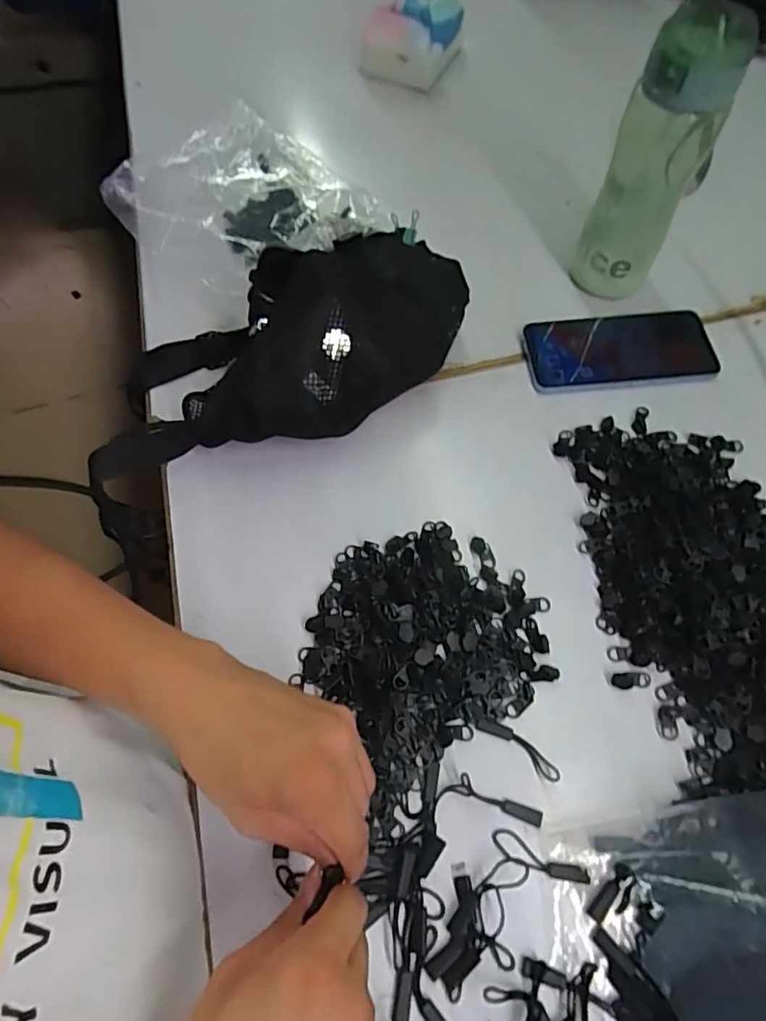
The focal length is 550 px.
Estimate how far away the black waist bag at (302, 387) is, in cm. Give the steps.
Edges: (88, 462), (462, 269)
Physical size across the line of sight: about 32.6 cm
Apparent size = sqrt((462 - 88)^2 + (462 - 269)^2) = 421 px
Depth = focal length * physical size / apparent size = 550 * 32.6 / 421 = 42.6 cm
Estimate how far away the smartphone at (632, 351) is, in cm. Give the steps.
Edges: (525, 359), (709, 341)
Physical size across the line of sight: about 16.2 cm
Apparent size = sqrt((709 - 525)^2 + (359 - 341)^2) = 185 px
Depth = focal length * physical size / apparent size = 550 * 16.2 / 185 = 48.2 cm
